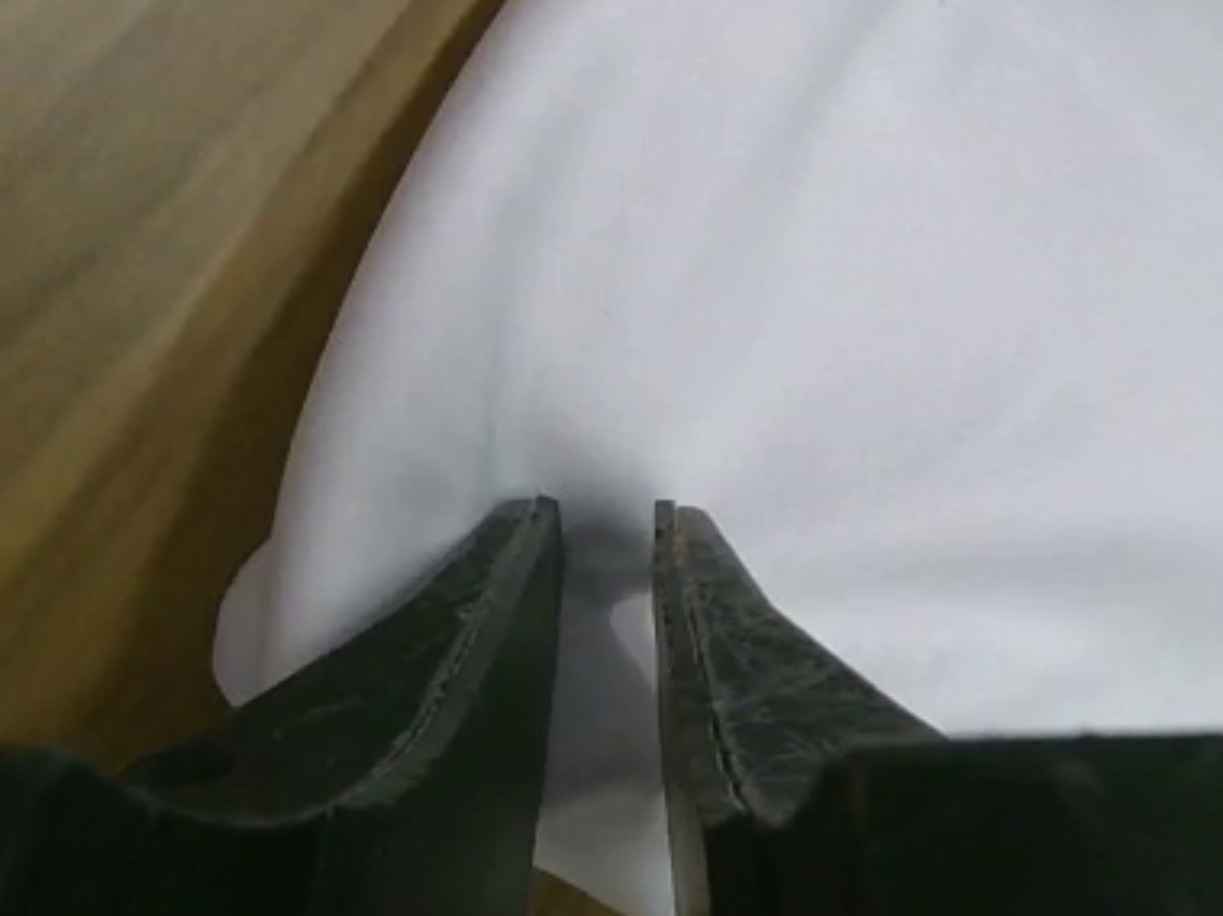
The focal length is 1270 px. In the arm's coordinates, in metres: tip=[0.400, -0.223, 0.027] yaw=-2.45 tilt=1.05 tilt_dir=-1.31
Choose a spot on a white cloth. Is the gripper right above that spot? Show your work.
White cloth: at (1021, 249)
Spot straight below the gripper: (557, 521)
Gap right in the image ~ 0.087 m
Gap up in the image ~ 0.039 m
Image right, in the arm's axes = (cos(yaw), sin(yaw)) = (cos(-2.45), sin(-2.45)) = (-0.770, -0.638)
Image up, in the arm's axes = (-sin(yaw), cos(yaw)) = (0.638, -0.770)
Move = gap right * image right + gap up * image up = 0.087 * (-0.770, -0.638) + 0.039 * (0.638, -0.770) = (-0.042, -0.086) m
New position = tip + move = (0.400, -0.223) + (-0.042, -0.086) = (0.358, -0.309) m
Length of the move = sqrt((-0.042)**2 + (-0.086)**2) = 0.096 m
Lined up (within 0.02 m)? 0.096 >= 0.02, so no
